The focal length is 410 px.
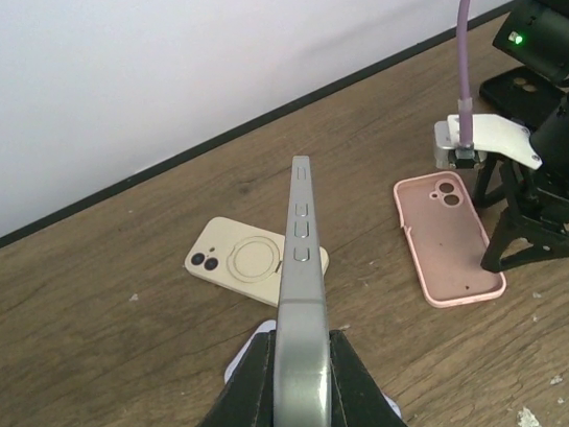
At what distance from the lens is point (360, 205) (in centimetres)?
47.1

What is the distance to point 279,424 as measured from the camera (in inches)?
2.56

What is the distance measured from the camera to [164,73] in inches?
19.72

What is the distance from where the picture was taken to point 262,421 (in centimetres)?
6.6

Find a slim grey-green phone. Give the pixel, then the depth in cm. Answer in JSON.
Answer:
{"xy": [303, 267], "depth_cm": 9.3}

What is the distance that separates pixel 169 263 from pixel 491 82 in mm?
470

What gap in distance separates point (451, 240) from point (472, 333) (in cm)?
9.8

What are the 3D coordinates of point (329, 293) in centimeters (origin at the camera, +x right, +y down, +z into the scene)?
(4.6, 8.2, 41.9)

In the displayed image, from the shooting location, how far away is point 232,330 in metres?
0.417

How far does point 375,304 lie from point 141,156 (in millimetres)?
379

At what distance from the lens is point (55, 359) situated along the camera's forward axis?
0.439 m

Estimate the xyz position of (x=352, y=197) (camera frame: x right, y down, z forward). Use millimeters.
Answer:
(80, -18, 479)

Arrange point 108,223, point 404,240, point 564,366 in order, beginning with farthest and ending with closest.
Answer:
point 108,223 > point 404,240 > point 564,366

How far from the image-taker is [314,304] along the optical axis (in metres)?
0.081

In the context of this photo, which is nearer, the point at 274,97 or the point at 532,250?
the point at 532,250

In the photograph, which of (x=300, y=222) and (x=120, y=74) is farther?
(x=120, y=74)

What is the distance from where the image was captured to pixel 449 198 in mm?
451

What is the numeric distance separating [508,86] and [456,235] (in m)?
0.241
